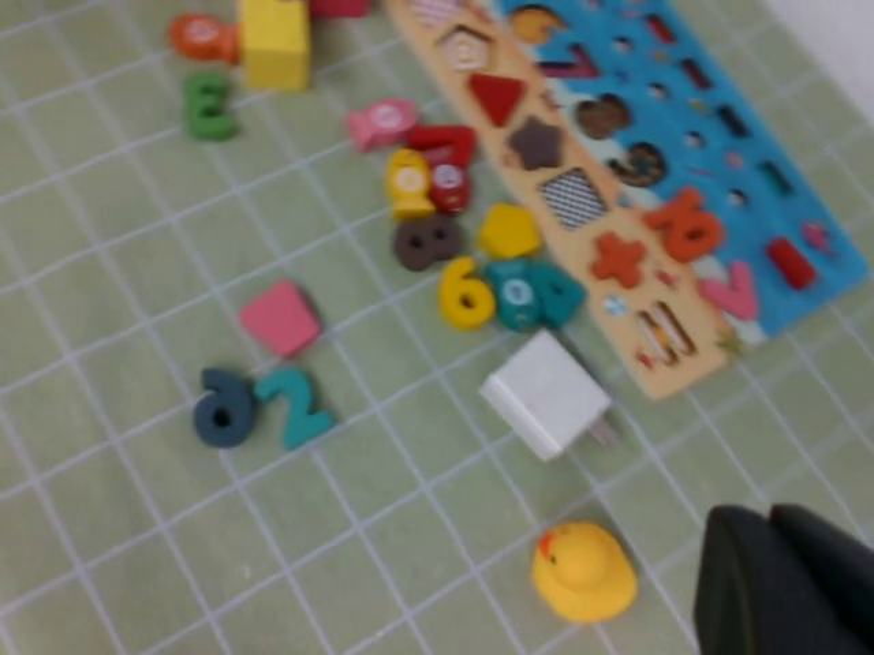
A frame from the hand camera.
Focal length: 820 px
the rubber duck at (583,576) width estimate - 5 centimetres
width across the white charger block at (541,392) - 5 centimetres
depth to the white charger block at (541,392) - 42 centimetres
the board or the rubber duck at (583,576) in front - the rubber duck
